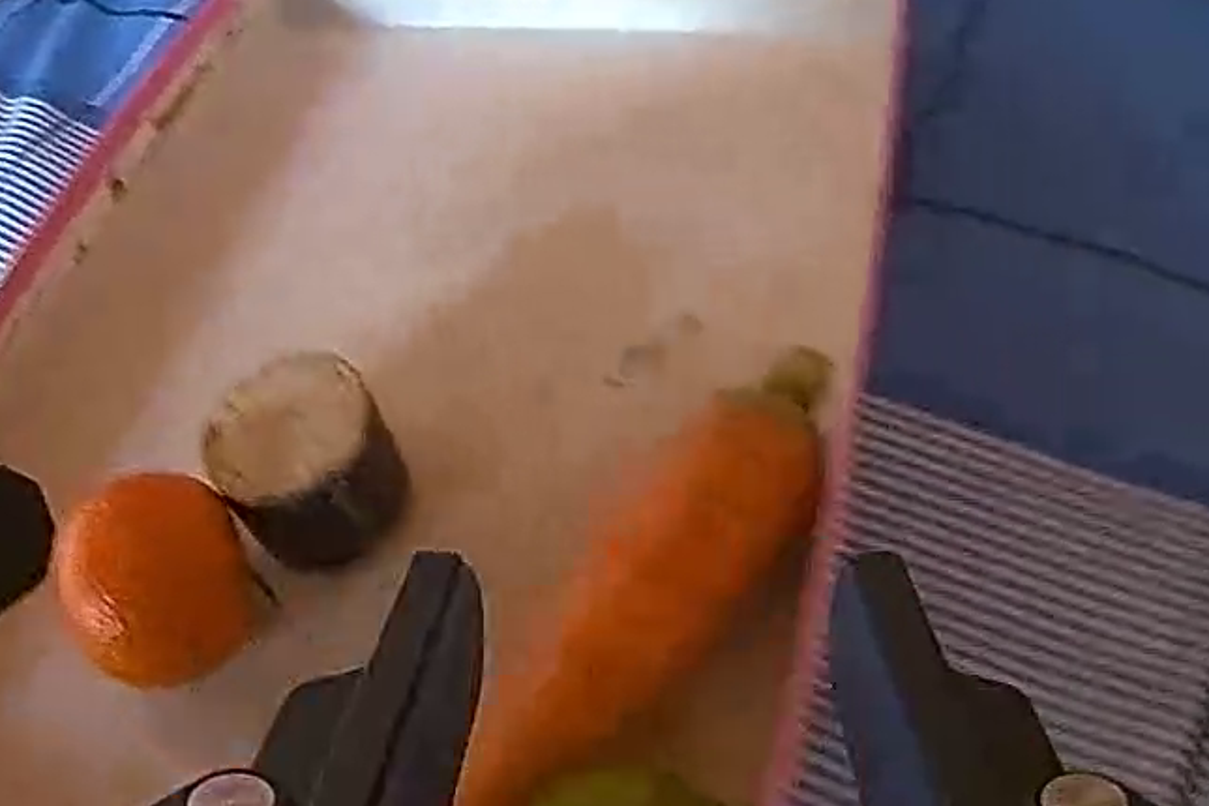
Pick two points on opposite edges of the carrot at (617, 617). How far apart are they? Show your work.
Real span ≈ 2.3 cm
Opposite edges: (570, 579), (687, 672)
Apparent span = √((687 − 570)² + (672 − 579)²) = 149 px
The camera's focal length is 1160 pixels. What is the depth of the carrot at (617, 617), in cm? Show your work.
Depth = focal length × real span / apparent span = 1160 × 2.3 / 149 = 17.9 cm
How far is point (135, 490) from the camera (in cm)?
18.3
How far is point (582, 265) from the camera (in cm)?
24.8
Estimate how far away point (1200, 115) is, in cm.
25.0
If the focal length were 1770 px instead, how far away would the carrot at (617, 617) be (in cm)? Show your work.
Depth = focal length × real span / apparent span = 1770 × 2.3 / 149 = 27.3 cm
